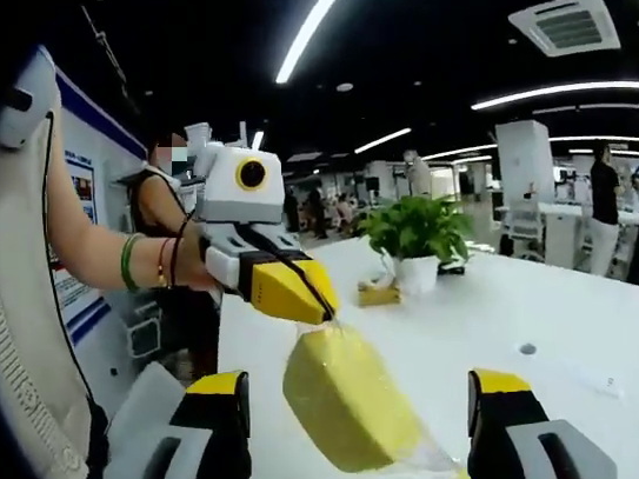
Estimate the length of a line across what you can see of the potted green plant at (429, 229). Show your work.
Real span ~ 25.8 cm
Edges: (391, 257), (457, 210)
Apparent span = sqrt((457 - 391)**2 + (257 - 210)**2) = 81 px
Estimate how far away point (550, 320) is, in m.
0.483
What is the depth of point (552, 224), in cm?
218.1
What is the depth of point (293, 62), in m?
1.827
